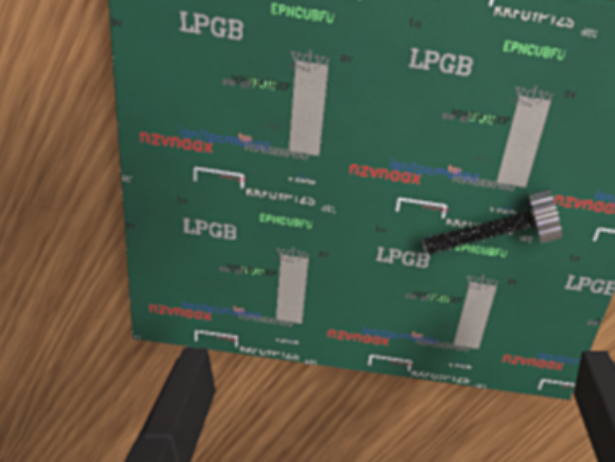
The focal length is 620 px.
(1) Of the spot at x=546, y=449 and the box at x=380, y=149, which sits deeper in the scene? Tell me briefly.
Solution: Farther: the spot at x=546, y=449
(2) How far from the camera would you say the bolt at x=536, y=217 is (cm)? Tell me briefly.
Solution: Close to 15.9 cm.
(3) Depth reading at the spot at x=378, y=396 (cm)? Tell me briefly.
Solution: It's 24.8 cm away.
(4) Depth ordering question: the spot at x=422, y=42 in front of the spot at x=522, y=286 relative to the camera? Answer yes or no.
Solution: yes
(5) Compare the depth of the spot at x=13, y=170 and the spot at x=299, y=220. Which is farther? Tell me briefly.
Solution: The more distant is the spot at x=13, y=170.
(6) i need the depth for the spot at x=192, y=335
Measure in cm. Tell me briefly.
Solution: The camera is 21.1 cm from the spot at x=192, y=335.
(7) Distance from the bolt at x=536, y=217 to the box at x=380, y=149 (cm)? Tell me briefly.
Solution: Somewhere around 4.6 cm.
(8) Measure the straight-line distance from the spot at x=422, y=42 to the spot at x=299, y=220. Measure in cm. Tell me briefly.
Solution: I'd say 6.1 cm.
